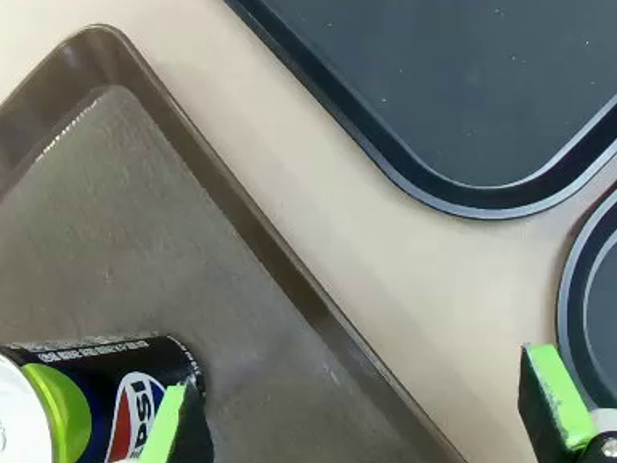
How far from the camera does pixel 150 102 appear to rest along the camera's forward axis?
0.250 metres

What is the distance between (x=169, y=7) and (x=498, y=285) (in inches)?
7.55

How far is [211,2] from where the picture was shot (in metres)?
0.248

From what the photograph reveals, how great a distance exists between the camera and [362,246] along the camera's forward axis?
0.788 ft

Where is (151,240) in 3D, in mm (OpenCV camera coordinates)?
(-68, 4, 246)

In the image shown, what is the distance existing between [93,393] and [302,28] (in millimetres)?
170

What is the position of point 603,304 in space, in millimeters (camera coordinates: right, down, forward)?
(125, 32, 225)

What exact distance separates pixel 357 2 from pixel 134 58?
0.104 metres

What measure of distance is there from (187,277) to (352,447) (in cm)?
10.0

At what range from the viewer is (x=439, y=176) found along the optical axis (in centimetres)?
23.6

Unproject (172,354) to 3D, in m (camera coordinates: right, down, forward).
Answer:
(-0.055, 0.050, 0.228)

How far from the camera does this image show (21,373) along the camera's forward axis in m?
0.134

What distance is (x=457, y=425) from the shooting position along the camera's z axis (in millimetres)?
234

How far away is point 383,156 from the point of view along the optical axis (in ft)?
0.778

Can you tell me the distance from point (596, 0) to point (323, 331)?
0.195 meters

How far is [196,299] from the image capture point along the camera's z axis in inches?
9.60

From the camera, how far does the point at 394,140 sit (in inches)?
9.35

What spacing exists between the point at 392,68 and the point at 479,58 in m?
0.038
